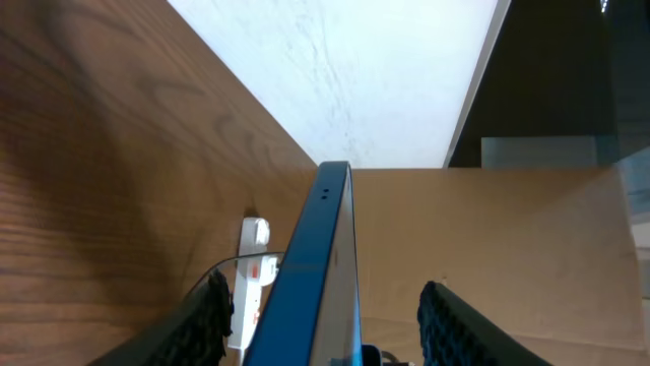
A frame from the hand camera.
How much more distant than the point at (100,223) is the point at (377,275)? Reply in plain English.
It's 588 millimetres deeper.

